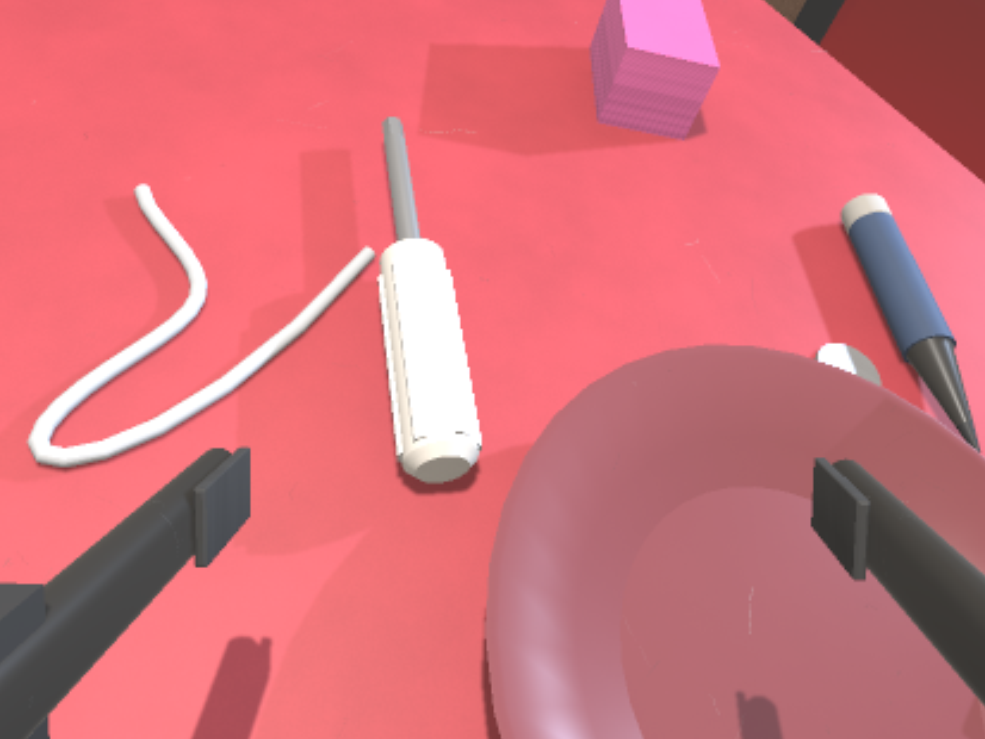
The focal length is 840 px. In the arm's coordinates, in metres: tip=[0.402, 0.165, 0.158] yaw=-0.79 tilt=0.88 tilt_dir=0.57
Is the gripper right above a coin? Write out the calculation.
Coin: pixel (850, 361)
Where the gripper would land if it went straight down: (449, 640)
Gap right in the image ≈ 0.137 m
Gap up in the image ≈ 0.109 m
Image right, in the arm's axes = (cos(yaw), sin(yaw)) = (cos(-0.79), sin(-0.79)) = (0.704, -0.710)
Image up, in the arm's axes = (-sin(yaw), cos(yaw)) = (0.710, 0.704)
Move = gap right × image right + gap up × image up = 0.137 × (0.704, -0.710) + 0.109 × (0.710, 0.704) = (0.174, -0.021) m
Target = tip + move = (0.402, 0.165) + (0.174, -0.021) = (0.576, 0.144) m
Length of the move = √(0.174² + (-0.021)²) = 0.175 m
Lined up (within 0.02 m)? 0.175 ≥ 0.02, so no
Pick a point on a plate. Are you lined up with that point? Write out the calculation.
Plate: pixel (738, 613)
Where the gripper would land if it went straight down: (449, 640)
Gap right in the image ≈ 0.076 m
Gap up in the image ≈ 0.013 m
Image right, in the arm's axes = (cos(yaw), sin(yaw)) = (cos(-0.79), sin(-0.79)) = (0.704, -0.710)
Image up, in the arm's axes = (-sin(yaw), cos(yaw)) = (0.710, 0.704)
Move = gap right × image right + gap up × image up = 0.076 × (0.704, -0.710) + 0.013 × (0.710, 0.704) = (0.063, -0.045) m
Target = tip + move = (0.402, 0.165) + (0.063, -0.045) = (0.465, 0.120) m
Length of the move = √(0.063² + (-0.045)²) = 0.077 m
Lined up (within 0.02 m)? 0.077 ≥ 0.02, so no
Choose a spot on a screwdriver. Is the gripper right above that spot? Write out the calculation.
Screwdriver: pixel (423, 339)
Where the gripper would land if it went straight down: (449, 640)
Gap right in the image ≈ -0.018 m
Gap up in the image ≈ 0.073 m
Image right, in the arm's axes = (cos(yaw), sin(yaw)) = (cos(-0.79), sin(-0.79)) = (0.704, -0.710)
Image up, in the arm's axes = (-sin(yaw), cos(yaw)) = (0.710, 0.704)
Move = gap right × image right + gap up × image up = -0.018 × (0.704, -0.710) + 0.073 × (0.710, 0.704) = (0.039, 0.064) m
Target = tip + move = (0.402, 0.165) + (0.039, 0.064) = (0.441, 0.229) m
Length of the move = √(0.039² + 0.064²) = 0.075 m
Lined up (within 0.02 m)? 0.075 ≥ 0.02, so no
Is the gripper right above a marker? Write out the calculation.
Marker: pixel (909, 306)
Where the gripper would land if it went straight down: (449, 640)
Gap right in the image ≈ 0.159 m
Gap up in the image ≈ 0.129 m
Image right, in the arm's axes = (cos(yaw), sin(yaw)) = (cos(-0.79), sin(-0.79)) = (0.704, -0.710)
Image up, in the arm's axes = (-sin(yaw), cos(yaw)) = (0.710, 0.704)
Move = gap right × image right + gap up × image up = 0.159 × (0.704, -0.710) + 0.129 × (0.710, 0.704) = (0.204, -0.022) m
Target = tip + move = (0.402, 0.165) + (0.204, -0.022) = (0.606, 0.143) m
Length of the move = √(0.204² + (-0.022)²) = 0.205 m
Lined up (within 0.02 m)? 0.205 ≥ 0.02, so no
